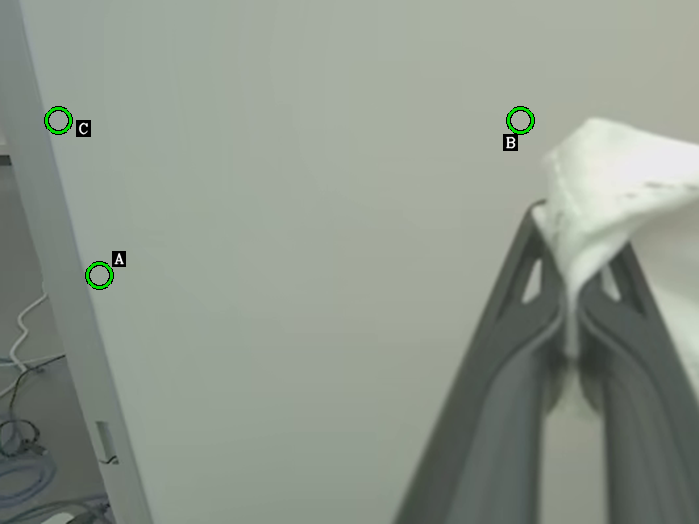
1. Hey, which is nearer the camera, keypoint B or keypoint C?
Keypoint B is nearer.
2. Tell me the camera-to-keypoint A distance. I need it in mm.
Depth: 418 mm.
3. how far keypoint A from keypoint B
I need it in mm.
Roughly 257 mm in a straight line.
